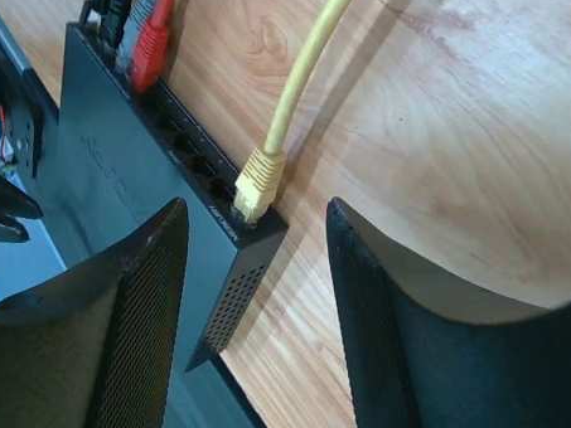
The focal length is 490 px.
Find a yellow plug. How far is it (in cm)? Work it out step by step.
Position in the image: (260, 178)
Edge pixels: (236, 180), (276, 192)
Size in the image = √((276 - 236)² + (192 - 180)²) = 42 px
Real size ≈ 1.5 cm
Depth = focal length × real size / size in the image = 490 × 1.5 / 42 = 17.5 cm
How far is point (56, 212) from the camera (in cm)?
39.3
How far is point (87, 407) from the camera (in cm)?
6.6
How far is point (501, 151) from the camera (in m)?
0.124
